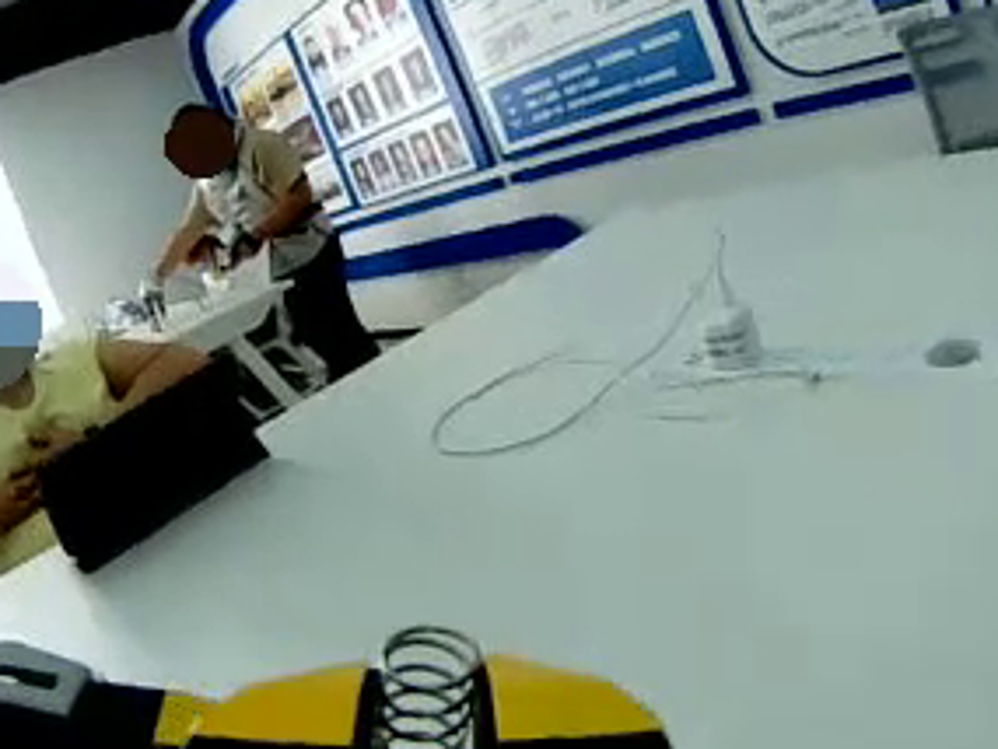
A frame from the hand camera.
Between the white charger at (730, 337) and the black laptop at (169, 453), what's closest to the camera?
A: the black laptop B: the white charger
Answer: B: the white charger
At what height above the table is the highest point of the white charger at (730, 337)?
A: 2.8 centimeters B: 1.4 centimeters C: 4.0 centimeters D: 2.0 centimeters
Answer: C: 4.0 centimeters
